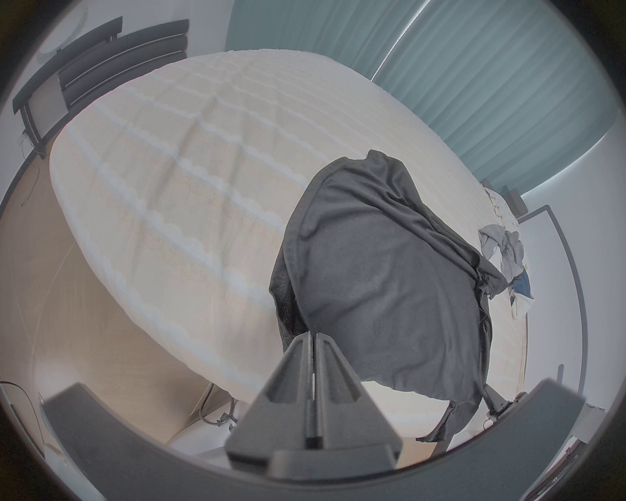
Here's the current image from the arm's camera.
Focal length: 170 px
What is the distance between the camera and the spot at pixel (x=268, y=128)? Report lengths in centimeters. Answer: 23.7 centimeters.
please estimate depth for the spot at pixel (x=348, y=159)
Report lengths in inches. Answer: 10.2 inches.
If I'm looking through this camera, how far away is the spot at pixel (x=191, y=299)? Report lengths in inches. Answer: 5.1 inches.
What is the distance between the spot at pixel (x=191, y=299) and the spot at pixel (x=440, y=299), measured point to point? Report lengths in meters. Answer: 0.358 meters.
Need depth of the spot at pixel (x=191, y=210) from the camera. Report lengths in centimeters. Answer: 15.3 centimeters.
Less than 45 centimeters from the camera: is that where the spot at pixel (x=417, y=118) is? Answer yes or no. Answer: No.
